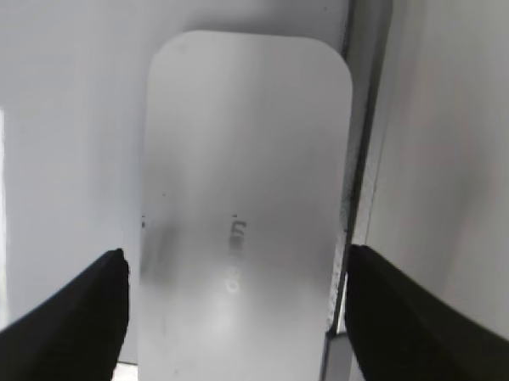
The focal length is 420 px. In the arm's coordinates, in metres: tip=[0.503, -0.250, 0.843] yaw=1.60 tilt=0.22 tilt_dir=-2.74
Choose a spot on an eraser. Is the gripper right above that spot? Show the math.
Eraser: pixel (246, 213)
Going straight down, the gripper lands at: (238, 255)
Gap right in the picture ≈ 0.002 m
Gap up in the picture ≈ 0.014 m
Picture right, in the arm's axes = (cos(yaw), sin(yaw)) = (cos(1.60), sin(1.60)) = (-0.029, 1.000)
Picture up, in the arm's axes = (-sin(yaw), cos(yaw)) = (-1.000, -0.029)
Move = gap right * picture right + gap up * picture up = 0.002 * (-0.029, 1.000) + 0.014 * (-1.000, -0.029) = (-0.014, 0.002) m
Target = tip + move = (0.503, -0.250) + (-0.014, 0.002) = (0.489, -0.248) m
Length of the move = sqrt((-0.014)^2 + 0.002^2) = 0.014 m
Lined up (within 0.02 m)? 0.014 < 0.02, so yes
